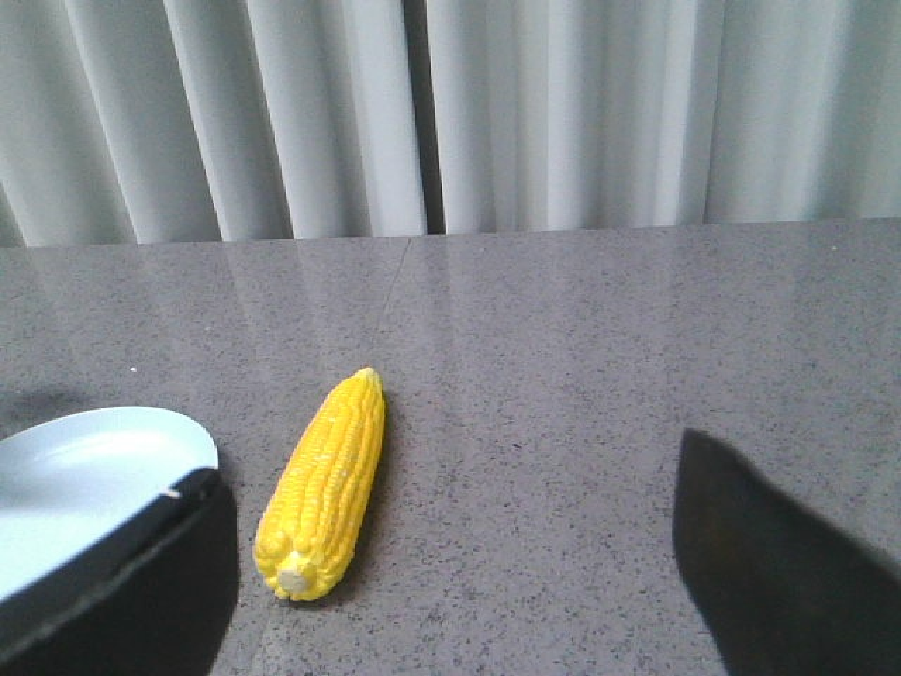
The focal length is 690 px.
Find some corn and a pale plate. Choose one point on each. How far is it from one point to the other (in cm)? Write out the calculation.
Corn: at (307, 531), depth ≈ 34.0 cm
Pale plate: at (79, 472), depth ≈ 45.8 cm
Gap in the image plane ≈ 17.3 cm
Depth gap = 45.8 - 34.0 = 11.8 cm
Distance = √(gap in the image plane² + depth gap²) = √(17.3² + 11.8²) = 20.9 cm
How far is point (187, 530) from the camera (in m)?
0.096
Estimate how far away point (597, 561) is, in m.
0.366
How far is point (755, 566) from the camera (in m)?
0.091
